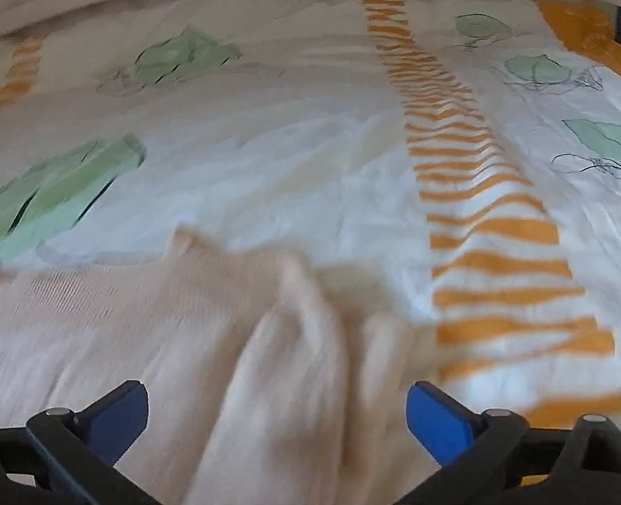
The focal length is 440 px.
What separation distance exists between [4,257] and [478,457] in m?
0.379

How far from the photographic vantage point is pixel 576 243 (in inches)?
10.31

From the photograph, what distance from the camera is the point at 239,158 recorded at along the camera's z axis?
391mm

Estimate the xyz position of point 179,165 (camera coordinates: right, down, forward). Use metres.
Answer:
(-0.119, -0.081, 0.390)

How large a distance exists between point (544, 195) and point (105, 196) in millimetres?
365

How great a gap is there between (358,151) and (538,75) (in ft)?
1.359

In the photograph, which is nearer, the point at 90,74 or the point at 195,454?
the point at 195,454

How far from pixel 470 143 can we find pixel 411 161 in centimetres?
7.7

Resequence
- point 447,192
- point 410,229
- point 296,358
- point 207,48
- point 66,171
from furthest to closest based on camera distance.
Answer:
point 207,48, point 66,171, point 447,192, point 410,229, point 296,358

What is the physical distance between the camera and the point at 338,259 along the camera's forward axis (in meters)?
0.271

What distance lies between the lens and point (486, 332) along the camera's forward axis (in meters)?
0.209

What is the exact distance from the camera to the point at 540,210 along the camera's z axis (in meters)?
0.285

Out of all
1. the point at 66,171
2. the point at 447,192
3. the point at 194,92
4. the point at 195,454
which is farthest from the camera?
the point at 194,92

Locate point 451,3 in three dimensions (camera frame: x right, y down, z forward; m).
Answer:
(0.326, -0.568, 0.855)

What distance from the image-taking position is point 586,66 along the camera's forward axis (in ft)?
1.914

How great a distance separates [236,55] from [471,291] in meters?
0.702

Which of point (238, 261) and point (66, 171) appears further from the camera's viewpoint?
point (66, 171)

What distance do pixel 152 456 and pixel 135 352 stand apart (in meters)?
0.059

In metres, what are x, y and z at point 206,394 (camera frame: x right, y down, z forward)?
(-0.045, 0.061, 0.180)

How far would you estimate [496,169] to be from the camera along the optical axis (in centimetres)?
33.7

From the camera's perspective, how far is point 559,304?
0.721 ft

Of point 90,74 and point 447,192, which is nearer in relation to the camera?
point 447,192

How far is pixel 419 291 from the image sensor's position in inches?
9.50
